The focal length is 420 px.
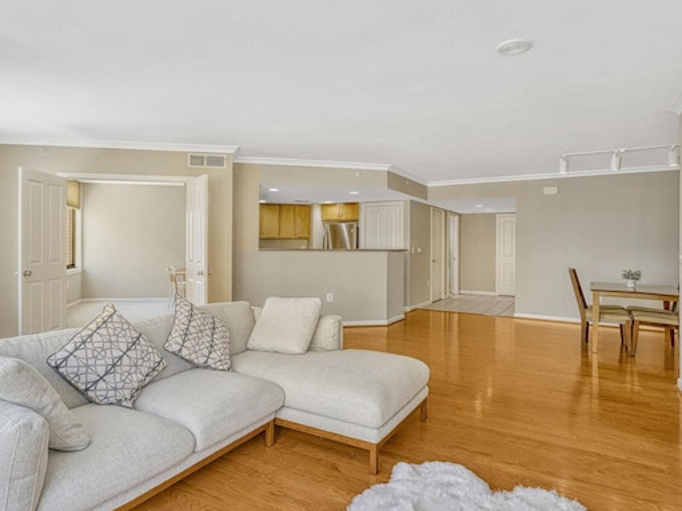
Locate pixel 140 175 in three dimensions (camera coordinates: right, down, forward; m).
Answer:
(-2.34, -0.93, 4.80)

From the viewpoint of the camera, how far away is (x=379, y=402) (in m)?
2.20

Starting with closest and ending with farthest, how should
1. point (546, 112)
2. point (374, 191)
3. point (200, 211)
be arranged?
point (546, 112)
point (200, 211)
point (374, 191)

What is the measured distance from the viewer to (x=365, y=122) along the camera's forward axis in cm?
413

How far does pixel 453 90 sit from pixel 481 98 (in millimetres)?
318

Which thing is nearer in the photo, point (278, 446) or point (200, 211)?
point (278, 446)

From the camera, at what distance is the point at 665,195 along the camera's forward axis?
6312 mm

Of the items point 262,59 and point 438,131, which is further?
point 438,131

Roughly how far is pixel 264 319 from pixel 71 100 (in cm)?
247

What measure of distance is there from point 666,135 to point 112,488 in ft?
18.5

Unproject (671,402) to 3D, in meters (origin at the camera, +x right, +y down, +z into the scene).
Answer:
(2.51, 1.12, 3.42)

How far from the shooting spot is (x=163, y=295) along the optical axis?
8.14 meters

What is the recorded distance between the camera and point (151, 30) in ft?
7.69

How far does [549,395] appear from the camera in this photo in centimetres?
350

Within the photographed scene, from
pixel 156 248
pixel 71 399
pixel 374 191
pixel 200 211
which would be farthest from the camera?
pixel 156 248

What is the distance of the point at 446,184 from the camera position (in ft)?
25.0

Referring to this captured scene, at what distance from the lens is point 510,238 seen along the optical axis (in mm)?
9903

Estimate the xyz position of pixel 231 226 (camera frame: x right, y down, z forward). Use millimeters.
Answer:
(-1343, -357, 5081)

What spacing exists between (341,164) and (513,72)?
3.23 metres

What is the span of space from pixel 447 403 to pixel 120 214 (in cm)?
714

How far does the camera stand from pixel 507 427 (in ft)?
9.36

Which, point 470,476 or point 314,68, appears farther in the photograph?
point 314,68

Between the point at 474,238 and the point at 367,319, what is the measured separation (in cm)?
516
